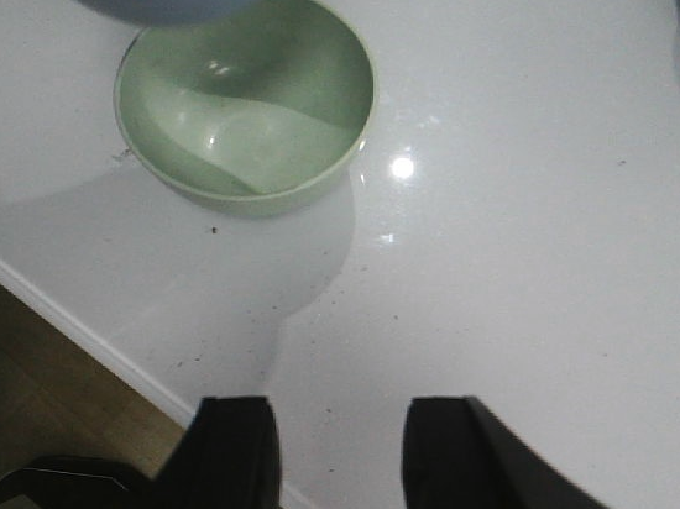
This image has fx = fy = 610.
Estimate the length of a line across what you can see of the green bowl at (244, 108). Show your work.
Physical span ~ 12.7 cm
Edges: (127, 143), (373, 78)
Span in the image = sqrt((373 - 127)**2 + (143 - 78)**2) = 254 px
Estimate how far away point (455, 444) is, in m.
0.097
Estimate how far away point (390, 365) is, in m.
0.321
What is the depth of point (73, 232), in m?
0.348
